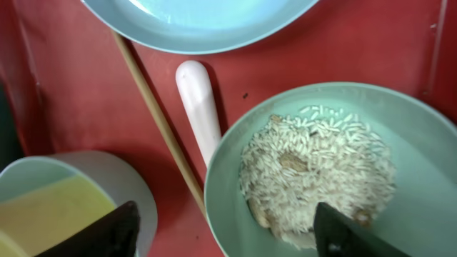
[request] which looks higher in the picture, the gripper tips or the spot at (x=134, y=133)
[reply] the spot at (x=134, y=133)
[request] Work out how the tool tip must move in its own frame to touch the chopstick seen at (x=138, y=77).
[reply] left 6.1 cm, up 3.7 cm, forward 8.8 cm
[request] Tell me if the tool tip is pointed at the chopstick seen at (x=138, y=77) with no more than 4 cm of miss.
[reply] no
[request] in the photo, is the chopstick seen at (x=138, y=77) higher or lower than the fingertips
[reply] higher
